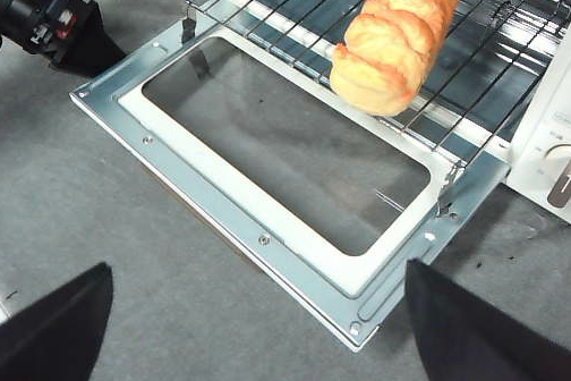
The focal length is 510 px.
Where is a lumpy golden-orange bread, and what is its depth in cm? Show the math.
Pixel: (383, 62)
Edge pixels: (358, 15), (436, 59)
Apparent size = √((436 - 358)² + (59 - 15)²) = 90 px
Actual size ≈ 5.4 cm
Distance from the camera = focal length · actual size / apparent size = 510 · 5.4 / 90 = 30.6 cm
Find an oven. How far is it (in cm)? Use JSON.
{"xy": [329, 193], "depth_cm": 39.0}
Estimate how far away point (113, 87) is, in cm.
40.7
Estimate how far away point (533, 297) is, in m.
0.332
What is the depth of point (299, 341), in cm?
33.4
